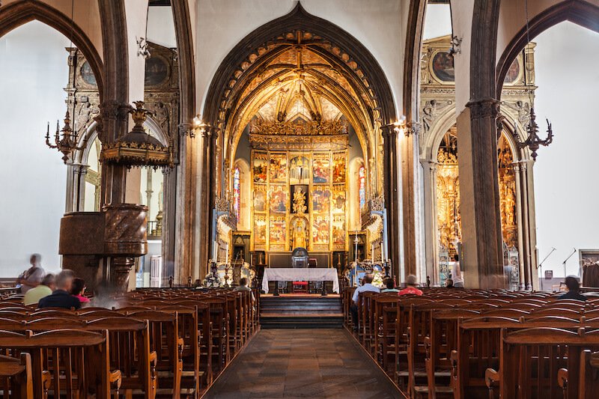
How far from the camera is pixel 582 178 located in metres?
17.5

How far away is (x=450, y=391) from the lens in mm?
4598

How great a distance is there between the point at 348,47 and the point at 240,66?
3.56 metres

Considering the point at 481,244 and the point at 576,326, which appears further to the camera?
the point at 481,244

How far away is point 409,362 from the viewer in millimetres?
5102

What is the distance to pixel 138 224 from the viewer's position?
768 centimetres

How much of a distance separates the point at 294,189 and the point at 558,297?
2209 centimetres

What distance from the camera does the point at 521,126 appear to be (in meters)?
17.4

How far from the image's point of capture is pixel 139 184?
36.7 ft

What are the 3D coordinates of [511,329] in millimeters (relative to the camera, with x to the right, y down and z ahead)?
(1399, 859, 3658)

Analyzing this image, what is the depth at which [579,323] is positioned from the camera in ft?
10.7

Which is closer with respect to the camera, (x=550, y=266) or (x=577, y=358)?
(x=577, y=358)

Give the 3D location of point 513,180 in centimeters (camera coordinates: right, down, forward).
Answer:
(696, -61, 1808)

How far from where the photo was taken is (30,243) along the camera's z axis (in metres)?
15.2

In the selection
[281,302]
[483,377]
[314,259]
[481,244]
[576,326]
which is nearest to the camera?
[576,326]

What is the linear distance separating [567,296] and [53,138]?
15.0 metres

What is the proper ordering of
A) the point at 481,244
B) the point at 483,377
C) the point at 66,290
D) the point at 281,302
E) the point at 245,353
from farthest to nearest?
the point at 281,302 → the point at 481,244 → the point at 245,353 → the point at 66,290 → the point at 483,377

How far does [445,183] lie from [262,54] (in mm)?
8294

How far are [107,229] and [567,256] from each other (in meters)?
14.8

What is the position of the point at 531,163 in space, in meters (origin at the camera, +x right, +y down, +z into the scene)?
(7.30, -1.13, 17.48)

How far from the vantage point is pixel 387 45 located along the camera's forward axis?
17.8 meters

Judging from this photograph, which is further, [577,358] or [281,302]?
[281,302]

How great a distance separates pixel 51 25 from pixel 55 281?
321 inches
